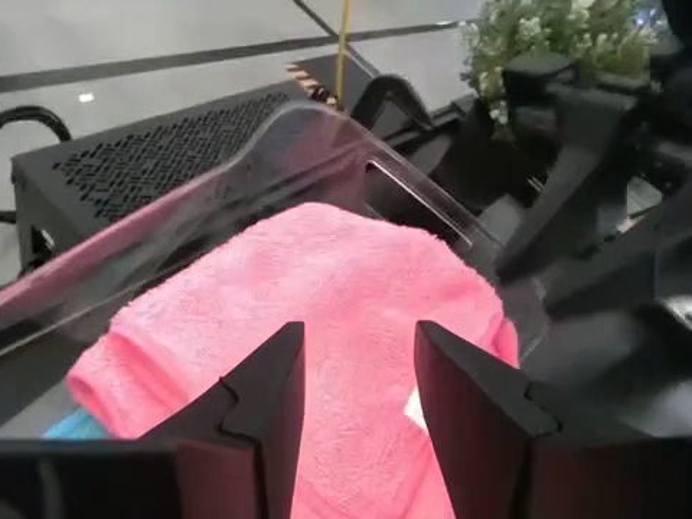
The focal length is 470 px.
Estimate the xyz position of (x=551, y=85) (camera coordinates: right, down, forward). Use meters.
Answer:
(0.095, -0.080, 0.221)

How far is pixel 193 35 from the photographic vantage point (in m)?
2.02

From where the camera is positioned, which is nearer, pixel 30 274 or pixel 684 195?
pixel 684 195

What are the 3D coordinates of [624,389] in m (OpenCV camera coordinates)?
(0.240, 0.113, 0.413)

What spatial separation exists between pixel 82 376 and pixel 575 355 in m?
0.38

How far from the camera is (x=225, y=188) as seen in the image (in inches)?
12.09

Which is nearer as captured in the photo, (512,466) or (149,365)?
(512,466)

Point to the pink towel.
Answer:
[330,289]

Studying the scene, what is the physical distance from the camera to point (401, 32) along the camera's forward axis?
2841mm

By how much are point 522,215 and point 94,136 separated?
587 millimetres

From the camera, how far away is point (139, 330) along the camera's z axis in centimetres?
17.7

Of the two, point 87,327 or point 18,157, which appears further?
point 18,157

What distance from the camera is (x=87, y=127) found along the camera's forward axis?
4.747 ft

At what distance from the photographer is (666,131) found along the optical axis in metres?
0.19

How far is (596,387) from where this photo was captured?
39.8 cm

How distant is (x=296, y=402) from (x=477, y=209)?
1.362ft

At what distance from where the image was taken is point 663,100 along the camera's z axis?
0.18 m

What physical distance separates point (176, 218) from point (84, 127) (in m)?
1.43

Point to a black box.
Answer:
(143, 159)
